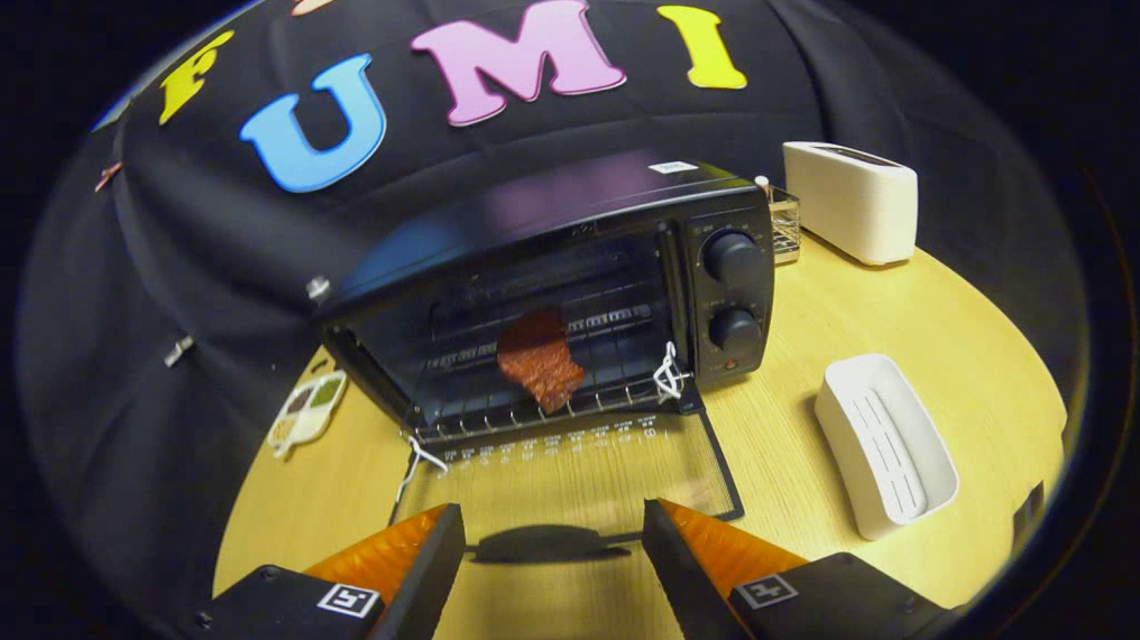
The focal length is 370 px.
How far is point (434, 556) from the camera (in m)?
0.101
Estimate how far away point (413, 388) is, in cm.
33.1
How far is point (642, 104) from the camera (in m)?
0.521
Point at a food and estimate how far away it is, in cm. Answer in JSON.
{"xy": [540, 360], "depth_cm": 27.2}
